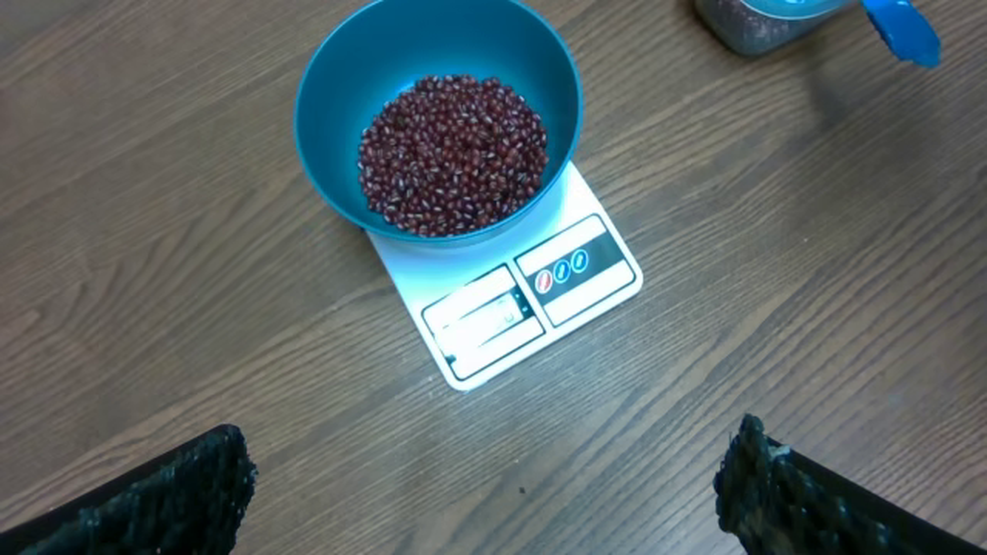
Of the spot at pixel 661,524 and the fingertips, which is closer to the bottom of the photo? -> The spot at pixel 661,524 is nearer the bottom of the photo than the fingertips.
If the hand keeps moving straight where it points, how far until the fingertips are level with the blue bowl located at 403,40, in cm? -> The blue bowl located at 403,40 is 29.7 cm ahead.
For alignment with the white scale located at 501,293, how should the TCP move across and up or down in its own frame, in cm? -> Go 0.4 cm right and 8.7 cm down.
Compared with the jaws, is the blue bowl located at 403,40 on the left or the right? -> My answer: left.
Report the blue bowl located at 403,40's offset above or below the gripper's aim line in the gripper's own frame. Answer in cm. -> The gripper should go 6.9 cm up.
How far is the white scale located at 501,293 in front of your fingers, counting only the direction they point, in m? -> 0.232 m from the fingertips.
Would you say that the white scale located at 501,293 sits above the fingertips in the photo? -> Yes.
